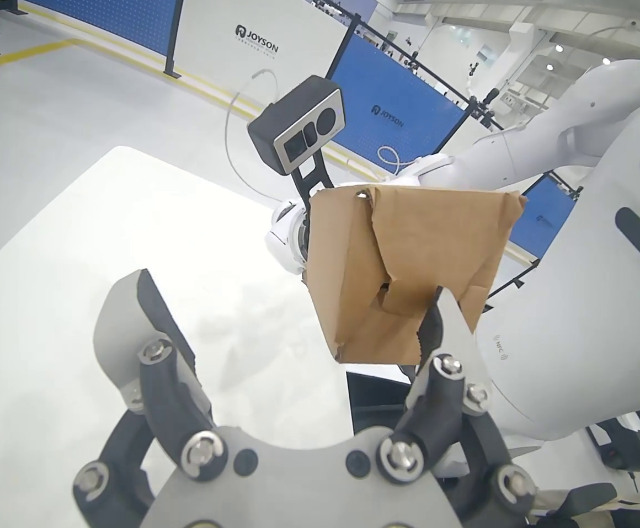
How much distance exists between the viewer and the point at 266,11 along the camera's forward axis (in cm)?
223.9

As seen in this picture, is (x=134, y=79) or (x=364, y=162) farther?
(x=364, y=162)

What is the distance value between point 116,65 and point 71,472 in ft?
10.29

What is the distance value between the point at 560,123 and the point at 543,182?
157.20 inches

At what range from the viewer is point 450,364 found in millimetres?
83

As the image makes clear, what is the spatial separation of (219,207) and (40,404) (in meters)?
0.50

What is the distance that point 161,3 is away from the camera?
214.1cm

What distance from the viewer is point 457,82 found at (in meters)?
3.57

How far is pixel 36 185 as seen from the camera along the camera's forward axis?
1.06 meters

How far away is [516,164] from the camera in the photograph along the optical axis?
16.86 inches

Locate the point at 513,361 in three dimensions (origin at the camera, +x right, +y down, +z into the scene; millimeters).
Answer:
(282, 141, 381)

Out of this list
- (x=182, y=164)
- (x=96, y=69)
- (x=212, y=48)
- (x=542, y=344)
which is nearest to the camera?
(x=542, y=344)

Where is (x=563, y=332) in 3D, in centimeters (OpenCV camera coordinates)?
(31.0, 8.6, 33.1)

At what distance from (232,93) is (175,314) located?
9.970ft

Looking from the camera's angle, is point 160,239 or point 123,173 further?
point 123,173

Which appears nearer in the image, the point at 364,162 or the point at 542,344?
the point at 542,344

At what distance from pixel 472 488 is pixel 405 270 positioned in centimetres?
7.9

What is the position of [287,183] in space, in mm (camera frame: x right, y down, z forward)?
(-272, -674, 2233)

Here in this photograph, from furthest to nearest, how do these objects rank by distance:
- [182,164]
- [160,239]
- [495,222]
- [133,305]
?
[182,164] → [160,239] → [495,222] → [133,305]

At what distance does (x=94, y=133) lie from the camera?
1466 mm

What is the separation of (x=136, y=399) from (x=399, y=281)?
0.11 m

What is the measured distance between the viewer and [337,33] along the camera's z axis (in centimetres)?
236.7

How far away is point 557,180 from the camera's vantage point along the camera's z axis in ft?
11.31
